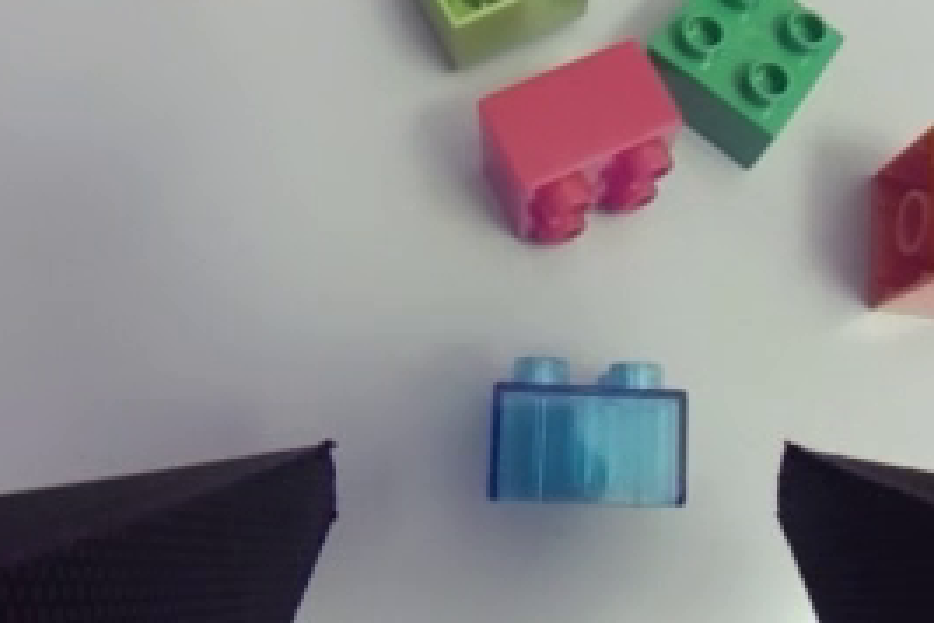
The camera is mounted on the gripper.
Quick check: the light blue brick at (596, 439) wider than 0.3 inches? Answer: yes
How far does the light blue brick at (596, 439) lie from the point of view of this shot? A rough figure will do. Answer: approx. 5 inches
